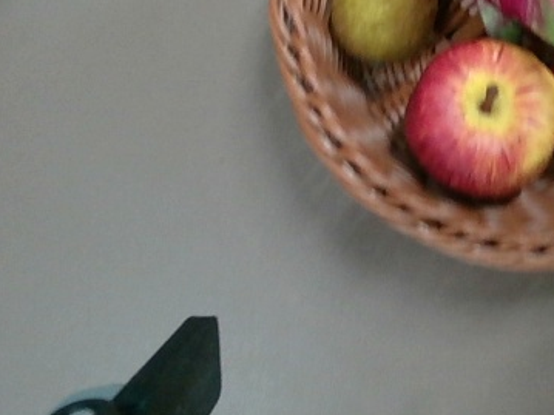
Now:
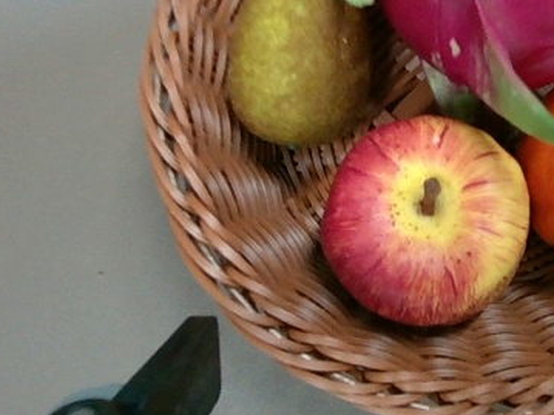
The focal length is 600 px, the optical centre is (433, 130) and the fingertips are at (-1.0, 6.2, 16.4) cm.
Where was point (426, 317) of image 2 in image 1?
[486, 185]
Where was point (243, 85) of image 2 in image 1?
[346, 13]
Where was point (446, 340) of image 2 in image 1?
[494, 208]
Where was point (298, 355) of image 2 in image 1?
[390, 209]
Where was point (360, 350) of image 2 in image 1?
[435, 208]
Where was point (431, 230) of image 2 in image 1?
[491, 123]
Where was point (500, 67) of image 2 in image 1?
[548, 2]
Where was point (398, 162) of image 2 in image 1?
[467, 73]
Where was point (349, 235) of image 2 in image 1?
[431, 126]
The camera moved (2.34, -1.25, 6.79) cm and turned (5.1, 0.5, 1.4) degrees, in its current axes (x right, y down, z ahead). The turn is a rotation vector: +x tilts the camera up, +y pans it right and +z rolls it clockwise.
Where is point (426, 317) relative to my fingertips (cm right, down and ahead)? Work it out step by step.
Match in image 1: (486, 185)
Lens distortion: small
Corrected for the turn = (486, 185) rotated by (-5.1, -0.5, -1.4) degrees = (483, 238)
Parallax in y = 238 - 317 = -79 px
Pixels from centre = 238 - 130 = 108 px
Depth = (focal length * move down - pixels from centre * move ahead) / parallax = (600 * (-1.25) - 108 * 6.79) / (-79) = (-750 - 733.32) / (-79) = -1483.32 / (-79) = 18.8 cm
Right of the camera = (x - centre x) * depth / focal length = (426 - 433) * 18.8 / 600 = -0.2 cm
Down from the camera = (y - centre y) * depth / focal length = (317 - 130) * 18.8 / 600 = 5.9 cm
Offset = (right, down, depth) - fingertips = (-0.2, 5.9, 18.8) - (-1.0, 6.2, 16.4) = (0.8, -0.3, 2.4) cm
Between the fingers? no
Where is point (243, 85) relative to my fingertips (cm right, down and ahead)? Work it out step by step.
Match in image 1: (346, 13)
Lens distortion: small
Corrected for the turn = (346, 13) rotated by (-5.1, -0.5, -1.4) degrees = (340, 70)
Parallax in x = 340 - 243 = 97 px
Pixels from centre = 340 - 433 = -93 px
Depth = (focal length * move right - pixels from centre * move ahead) / parallax = (600 * 2.34 - (-93) * 6.79) / 97 = (1404 - (-631.47)) / 97 = 2035.47 / 97 = 21.0 cm
Right of the camera = (x - centre x) * depth / focal length = (243 - 433) * 21.0 / 600 = -6.7 cm
Down from the camera = (y - centre y) * depth / focal length = (85 - 130) * 21.0 / 600 = -1.6 cm
Offset = (right, down, depth) - fingertips = (-6.7, -1.6, 21.0) - (-1.0, 6.2, 16.4) = (-5.7, -7.8, 4.6) cm
Between the fingers? no
